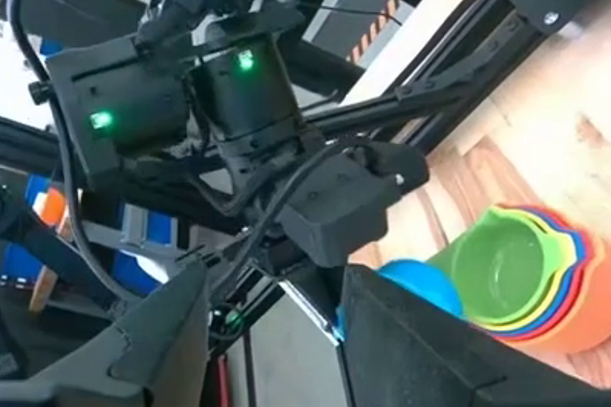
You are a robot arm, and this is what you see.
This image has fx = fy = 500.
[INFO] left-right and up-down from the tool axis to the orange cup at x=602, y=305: Right: 19 cm, down: 9 cm
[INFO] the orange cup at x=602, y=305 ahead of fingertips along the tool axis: 13 cm
